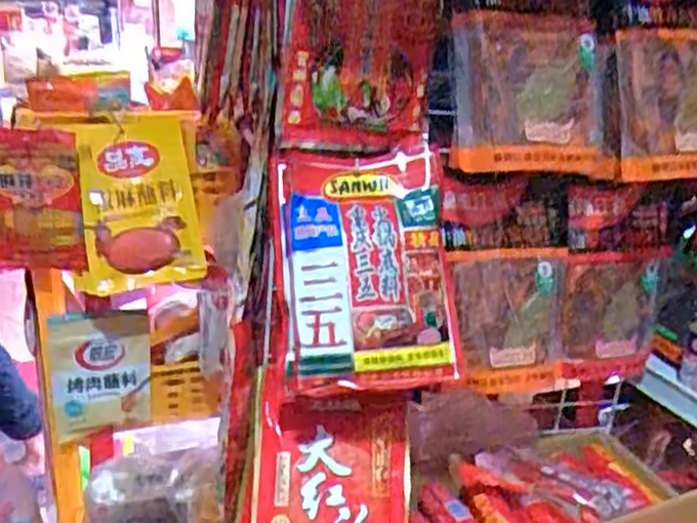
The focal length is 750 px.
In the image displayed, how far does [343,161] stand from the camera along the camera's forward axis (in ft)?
2.588

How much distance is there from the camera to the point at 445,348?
771 mm

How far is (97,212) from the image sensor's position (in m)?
1.040

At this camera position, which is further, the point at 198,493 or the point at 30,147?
the point at 198,493

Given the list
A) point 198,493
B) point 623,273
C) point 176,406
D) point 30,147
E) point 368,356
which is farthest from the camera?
point 176,406

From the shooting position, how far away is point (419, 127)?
31.71 inches

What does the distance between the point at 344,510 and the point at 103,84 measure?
0.721 meters

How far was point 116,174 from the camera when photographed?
1.082 m

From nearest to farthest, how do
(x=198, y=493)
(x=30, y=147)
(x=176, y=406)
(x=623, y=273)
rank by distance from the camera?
(x=623, y=273) → (x=30, y=147) → (x=198, y=493) → (x=176, y=406)

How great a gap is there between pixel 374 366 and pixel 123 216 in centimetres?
50.7

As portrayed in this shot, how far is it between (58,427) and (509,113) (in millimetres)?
862

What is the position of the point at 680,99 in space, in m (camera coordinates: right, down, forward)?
(0.356, -0.173, 0.808)

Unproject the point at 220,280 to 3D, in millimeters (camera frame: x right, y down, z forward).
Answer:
(-182, 27, 1075)

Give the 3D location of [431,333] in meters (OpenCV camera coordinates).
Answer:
(0.084, 0.074, 0.773)

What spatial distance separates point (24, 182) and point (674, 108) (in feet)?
2.658

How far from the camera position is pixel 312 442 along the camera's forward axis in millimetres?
827

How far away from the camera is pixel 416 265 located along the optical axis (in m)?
0.767

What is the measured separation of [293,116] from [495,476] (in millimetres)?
470

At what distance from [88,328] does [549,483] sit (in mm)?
697

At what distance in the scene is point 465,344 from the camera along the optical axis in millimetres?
805

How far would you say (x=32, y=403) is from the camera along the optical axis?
1.808m

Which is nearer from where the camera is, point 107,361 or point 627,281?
point 627,281

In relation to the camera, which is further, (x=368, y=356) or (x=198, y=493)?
(x=198, y=493)
